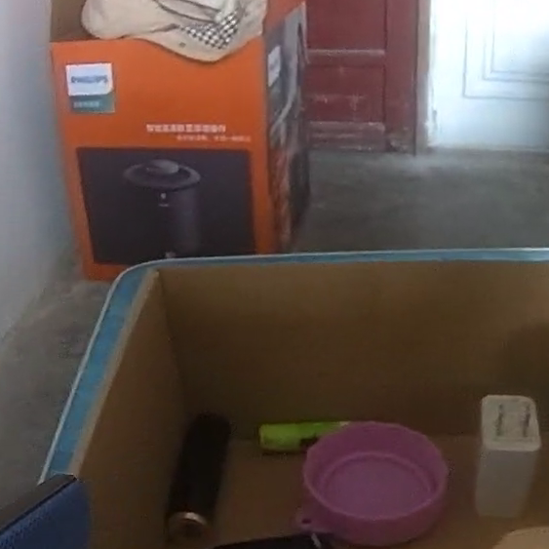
Query: Would it be wrong to deny that the black cylinder seen at [199, 472] is to the left of the white plug adapter, from the camera's perspective?
1) yes
2) no
Result: 1
Query: Does a tool sliding straight from the green tube to the black cylinder seen at [199, 472] move toward the image's left edge?
1) no
2) yes
Result: 2
Query: To start with the rightmost of the two items in the image, which should the arm pick up, the green tube or the white plug adapter?
1) the white plug adapter
2) the green tube
Result: 1
